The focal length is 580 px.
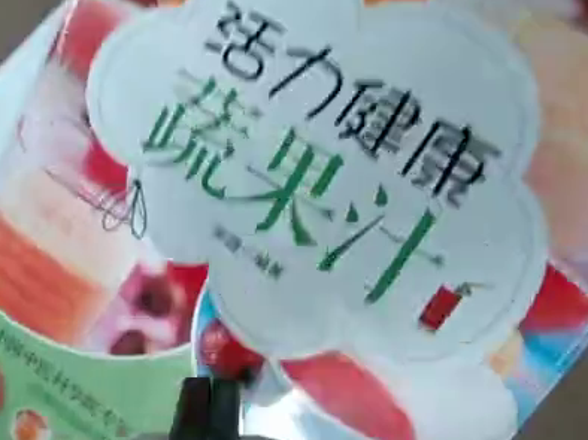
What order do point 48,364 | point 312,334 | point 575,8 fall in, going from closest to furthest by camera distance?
point 575,8, point 312,334, point 48,364

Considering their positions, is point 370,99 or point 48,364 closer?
point 370,99

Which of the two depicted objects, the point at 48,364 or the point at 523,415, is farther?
the point at 48,364

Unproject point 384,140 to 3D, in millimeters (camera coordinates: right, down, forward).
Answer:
(24, -21, 156)

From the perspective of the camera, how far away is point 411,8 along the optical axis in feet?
0.494

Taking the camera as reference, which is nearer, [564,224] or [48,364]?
[564,224]

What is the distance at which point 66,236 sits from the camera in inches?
7.03

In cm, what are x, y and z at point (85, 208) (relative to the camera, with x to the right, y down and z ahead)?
(-6.5, -0.4, 17.6)

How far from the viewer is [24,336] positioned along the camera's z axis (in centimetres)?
18.7

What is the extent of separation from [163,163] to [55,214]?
4.1 centimetres

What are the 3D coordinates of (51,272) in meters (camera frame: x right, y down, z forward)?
(-0.078, 0.017, 0.181)

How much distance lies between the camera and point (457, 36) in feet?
0.489

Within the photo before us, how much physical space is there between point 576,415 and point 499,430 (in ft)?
0.233

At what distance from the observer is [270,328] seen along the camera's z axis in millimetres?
168

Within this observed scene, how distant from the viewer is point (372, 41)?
0.153m

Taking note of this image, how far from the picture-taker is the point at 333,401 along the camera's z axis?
16.7 cm

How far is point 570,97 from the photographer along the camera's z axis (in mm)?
146

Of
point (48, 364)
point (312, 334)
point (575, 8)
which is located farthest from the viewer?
point (48, 364)

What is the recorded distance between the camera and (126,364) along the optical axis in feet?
0.590

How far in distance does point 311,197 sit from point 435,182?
3.3 centimetres

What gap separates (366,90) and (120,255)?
88 mm

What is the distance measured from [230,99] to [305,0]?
34mm
